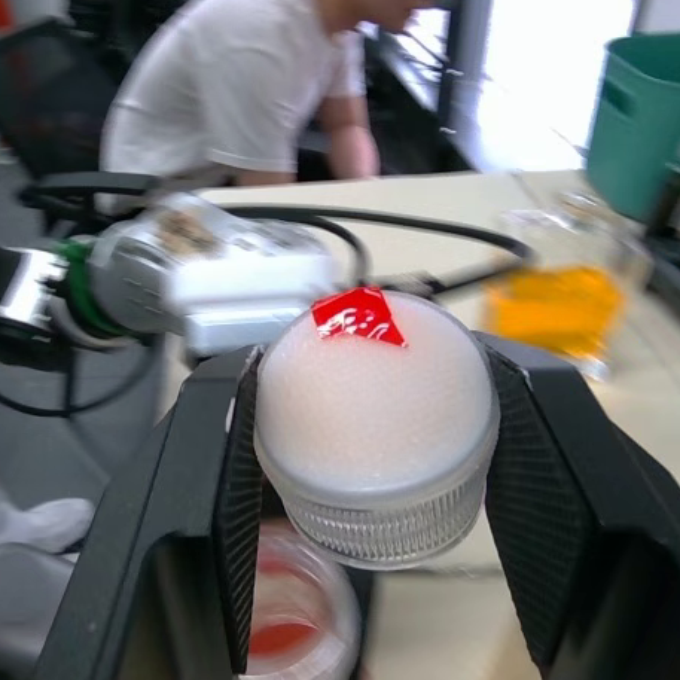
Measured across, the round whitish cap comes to 3.4 centimetres.
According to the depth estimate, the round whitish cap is 7.8 centimetres from the camera.
